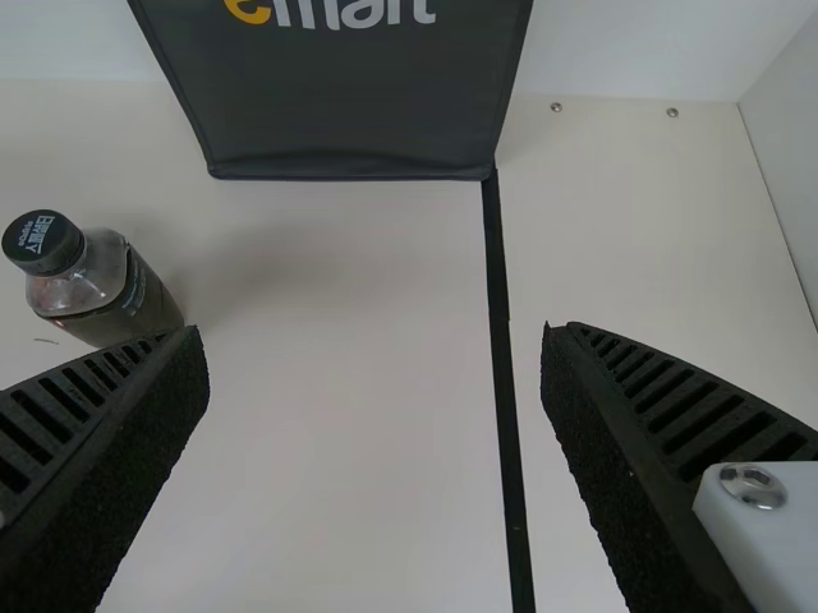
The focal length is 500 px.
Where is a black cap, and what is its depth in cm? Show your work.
Position in the image: (44, 243)
Edges: (19, 219), (68, 267)
Size in pixels = sqrt((68 - 19)^2 + (267 - 219)^2) = 69 px
Actual size ≈ 4.0 cm
Depth = focal length * actual size / size in pixels = 500 * 4.0 / 69 = 29.0 cm
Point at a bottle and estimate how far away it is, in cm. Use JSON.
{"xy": [90, 284], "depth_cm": 32.6}
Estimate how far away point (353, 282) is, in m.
0.479
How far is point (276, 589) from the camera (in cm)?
37.1
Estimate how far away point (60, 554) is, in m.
0.064
